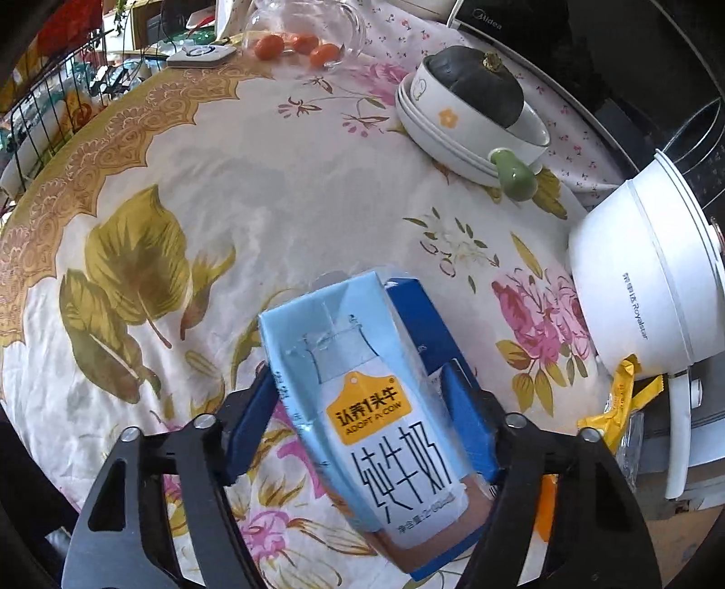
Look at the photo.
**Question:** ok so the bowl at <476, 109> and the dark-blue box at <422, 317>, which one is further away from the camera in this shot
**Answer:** the bowl

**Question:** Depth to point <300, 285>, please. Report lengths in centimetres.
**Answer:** roughly 16.2 cm

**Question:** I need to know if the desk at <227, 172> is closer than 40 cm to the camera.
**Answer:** yes

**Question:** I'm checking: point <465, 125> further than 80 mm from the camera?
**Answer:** yes

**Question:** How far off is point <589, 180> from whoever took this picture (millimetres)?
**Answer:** roughly 302 mm

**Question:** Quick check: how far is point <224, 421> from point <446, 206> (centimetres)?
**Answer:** roughly 21.8 cm

